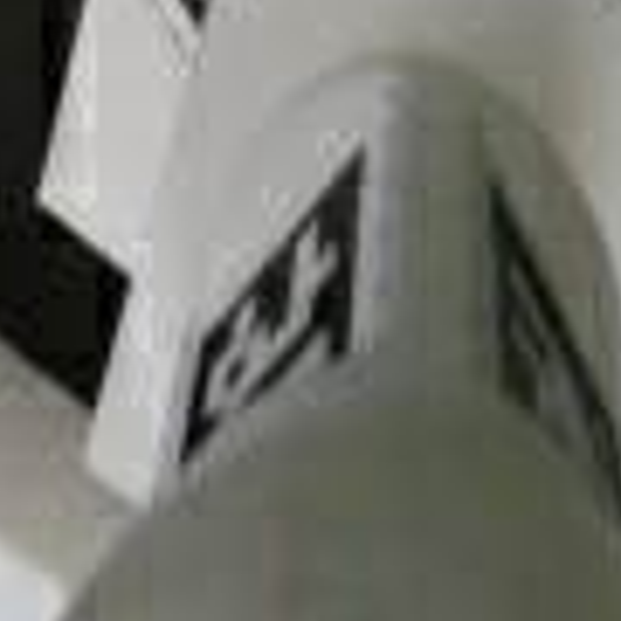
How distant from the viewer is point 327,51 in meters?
0.111

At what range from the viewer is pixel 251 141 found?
0.114 metres

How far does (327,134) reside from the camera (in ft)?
0.344

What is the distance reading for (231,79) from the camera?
4.44 inches

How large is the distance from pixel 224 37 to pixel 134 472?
1.28 inches

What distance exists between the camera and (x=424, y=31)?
0.110 metres

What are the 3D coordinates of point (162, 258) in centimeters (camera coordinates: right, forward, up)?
(-1.6, 11.9, 0.3)

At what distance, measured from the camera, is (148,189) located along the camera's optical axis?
169 millimetres

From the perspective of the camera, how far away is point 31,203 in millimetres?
187

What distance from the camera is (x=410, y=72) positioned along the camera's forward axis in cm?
10.8

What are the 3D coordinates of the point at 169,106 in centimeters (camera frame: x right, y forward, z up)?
(-2.1, 16.3, 1.7)

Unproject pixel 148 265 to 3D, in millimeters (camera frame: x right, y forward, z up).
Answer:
(-18, 120, 3)

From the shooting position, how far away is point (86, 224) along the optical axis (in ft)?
0.580
